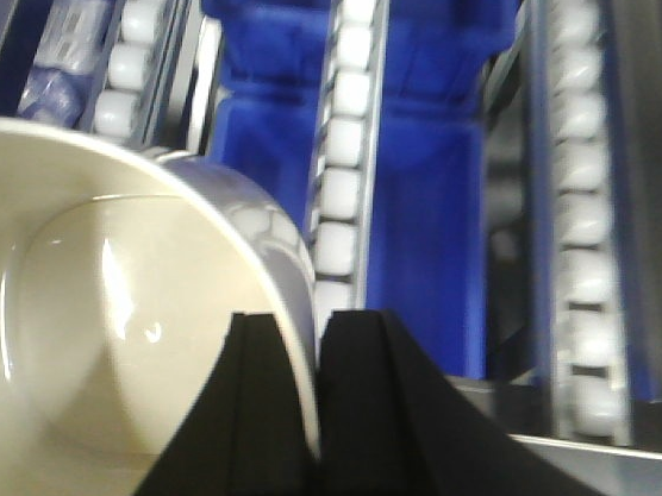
The photo places the blue crate seen at x=426, y=243 at a depth of 33.7 in.
The distance between the lens and the white block seen at x=337, y=237 is 14.1 in.
The span of the white block seen at x=337, y=237 from edge to edge is 1.0 in.
